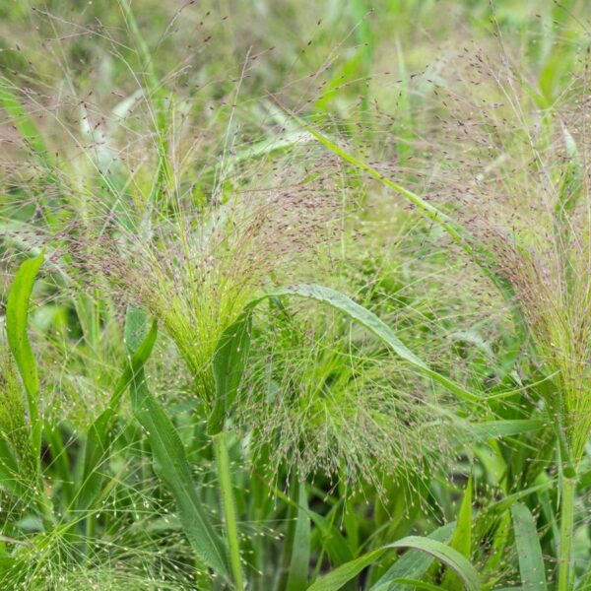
**Question:** Next: point x=140, y=395 or point x=62, y=362, which is closer to the camera?
**Answer:** point x=140, y=395

**Question:** Does point x=325, y=325 appear deeper in the image than the drooping leaf at x=374, y=329? (Y/N)
**Answer:** Y.

**Question:** distance from camera to the green leaf at x=173, y=465 in millimeters? Leave out the unit.
**Answer:** 1152

**Question:** From this vantage point, how far off is point x=210, y=344 in millimeters? Leave out the unit.
**Answer:** 1084

**Question:** Give an estimate of the distance between the green leaf at x=173, y=465 and point x=210, y=344. (in millimeters) Leave out the unit.
**Answer:** 124

